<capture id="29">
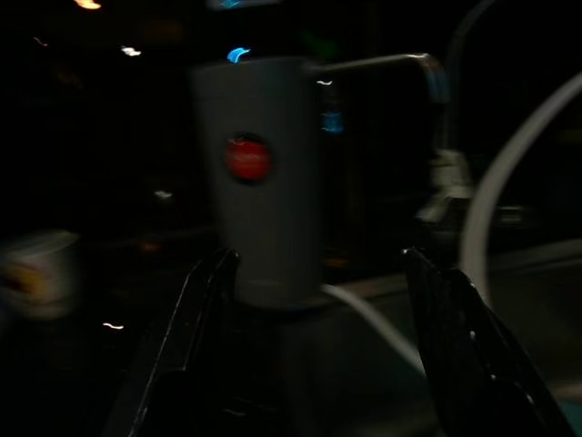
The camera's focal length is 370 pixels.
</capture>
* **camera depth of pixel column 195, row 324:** 6.9 cm.
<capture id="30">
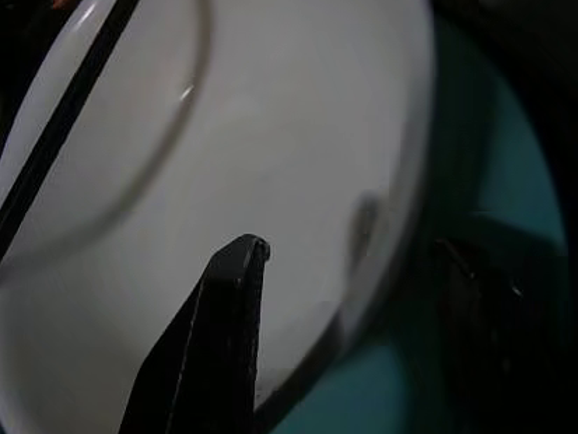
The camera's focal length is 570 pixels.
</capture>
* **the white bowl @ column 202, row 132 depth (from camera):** 19.7 cm.
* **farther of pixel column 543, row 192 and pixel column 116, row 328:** Pixel column 116, row 328.
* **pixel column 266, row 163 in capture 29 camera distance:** 33.2 cm.
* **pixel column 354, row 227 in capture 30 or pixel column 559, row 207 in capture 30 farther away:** Pixel column 354, row 227 in capture 30.
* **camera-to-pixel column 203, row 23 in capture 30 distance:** 18.4 cm.
